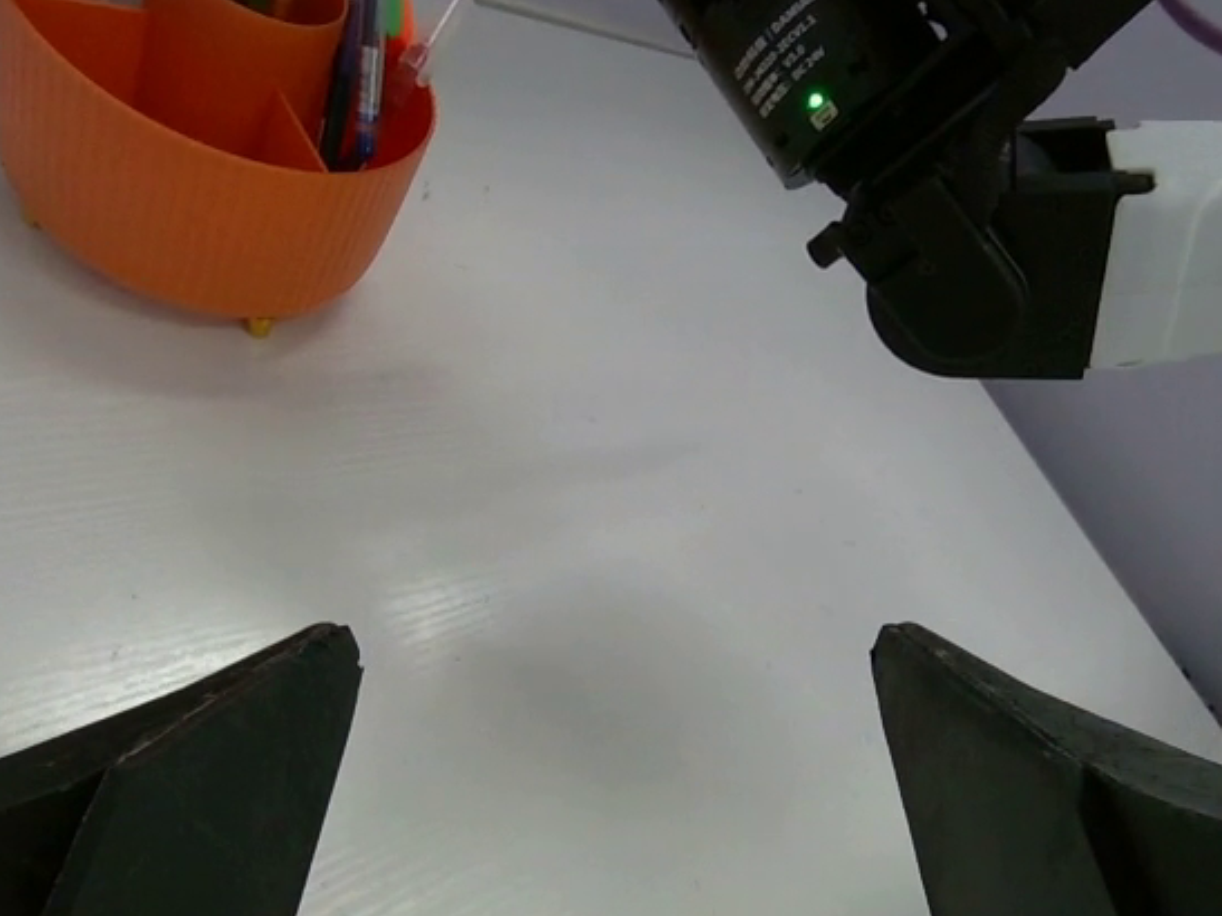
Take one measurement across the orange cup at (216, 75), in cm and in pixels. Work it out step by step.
Actual size ≈ 6.4 cm
Endpoints: (141, 75), (329, 75)
Size in the image = 329 − 141 = 188 px
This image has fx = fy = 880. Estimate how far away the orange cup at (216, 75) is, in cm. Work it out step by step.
Depth = focal length × actual size ÷ size in the image = 880 × 6.4 ÷ 188 = 30.0 cm
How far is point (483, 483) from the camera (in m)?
0.393
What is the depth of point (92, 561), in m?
0.286
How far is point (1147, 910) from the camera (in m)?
0.070
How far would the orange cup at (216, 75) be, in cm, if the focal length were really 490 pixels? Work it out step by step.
Depth = focal length × actual size ÷ size in the image = 490 × 6.4 ÷ 188 = 16.7 cm
